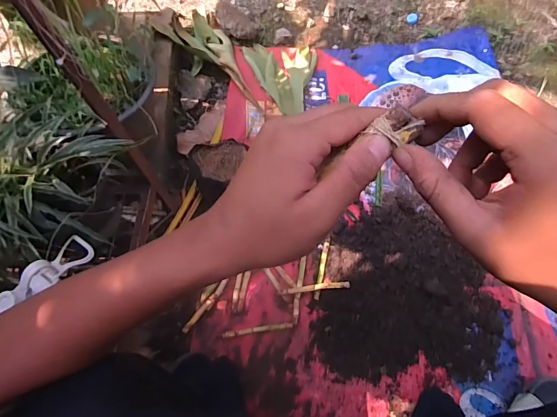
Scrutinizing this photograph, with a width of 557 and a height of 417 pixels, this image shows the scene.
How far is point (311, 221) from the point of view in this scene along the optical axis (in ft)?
0.655

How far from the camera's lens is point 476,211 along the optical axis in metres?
0.188

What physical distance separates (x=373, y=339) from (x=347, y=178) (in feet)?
1.833

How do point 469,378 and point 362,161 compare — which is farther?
point 469,378

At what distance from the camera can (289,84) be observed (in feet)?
3.302

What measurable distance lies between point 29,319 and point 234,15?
106.0 centimetres

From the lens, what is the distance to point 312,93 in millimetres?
1009

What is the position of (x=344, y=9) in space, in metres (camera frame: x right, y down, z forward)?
(0.224, -0.661, 1.186)

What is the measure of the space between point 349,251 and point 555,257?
592 mm

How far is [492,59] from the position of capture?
92.7cm

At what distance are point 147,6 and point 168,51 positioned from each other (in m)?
0.399

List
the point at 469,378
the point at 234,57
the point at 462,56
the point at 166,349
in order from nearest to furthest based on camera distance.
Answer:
the point at 469,378
the point at 166,349
the point at 462,56
the point at 234,57

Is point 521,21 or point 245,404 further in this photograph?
point 521,21

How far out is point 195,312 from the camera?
737 millimetres

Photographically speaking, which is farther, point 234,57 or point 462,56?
point 234,57

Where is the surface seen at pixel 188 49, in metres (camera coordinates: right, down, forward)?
(-0.260, -0.465, 1.077)

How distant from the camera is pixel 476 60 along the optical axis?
0.931 m

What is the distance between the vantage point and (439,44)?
1.006m

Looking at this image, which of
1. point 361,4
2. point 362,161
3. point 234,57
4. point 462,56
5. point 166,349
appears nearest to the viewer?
point 362,161

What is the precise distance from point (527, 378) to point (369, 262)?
344 mm

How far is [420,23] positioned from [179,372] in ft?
3.813

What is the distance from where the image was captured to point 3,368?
0.796 feet

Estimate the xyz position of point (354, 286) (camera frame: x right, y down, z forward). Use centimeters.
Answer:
(15.2, 15.4, 70.1)
